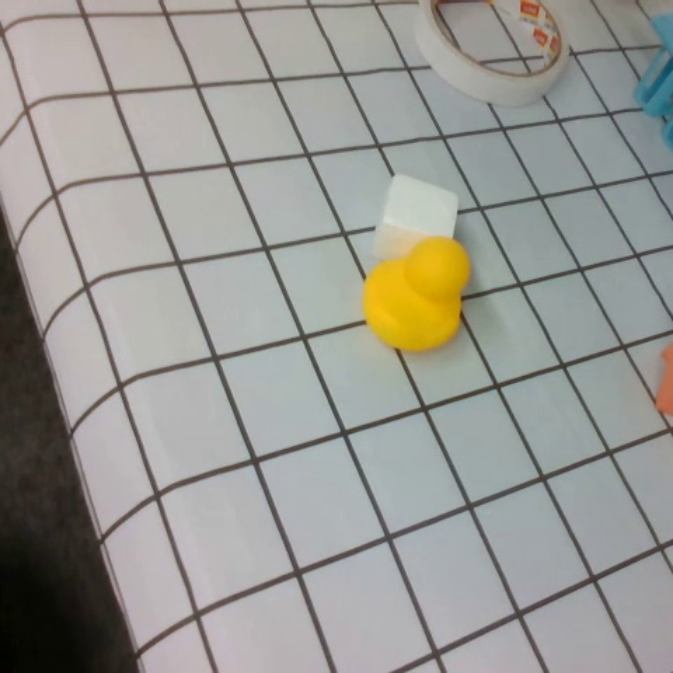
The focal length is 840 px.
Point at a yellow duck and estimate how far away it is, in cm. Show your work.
Position in the image: (412, 293)
Endpoints: (416, 246), (416, 349)
Span in the image = 349 - 246 = 103 px
True span: about 4.7 cm
Depth = focal length * true span / span in the image = 840 * 4.7 / 103 = 38.3 cm
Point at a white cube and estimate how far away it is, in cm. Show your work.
Position in the image: (422, 209)
Endpoints: (407, 253), (429, 183)
Span in the image = sqrt((429 - 407)^2 + (253 - 183)^2) = 73 px
True span: about 3.7 cm
Depth = focal length * true span / span in the image = 840 * 3.7 / 73 = 42.6 cm
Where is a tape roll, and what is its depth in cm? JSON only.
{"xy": [478, 80], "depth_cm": 47.5}
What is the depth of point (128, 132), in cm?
39.8
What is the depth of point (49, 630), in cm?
74.4
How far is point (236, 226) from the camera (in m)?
0.394
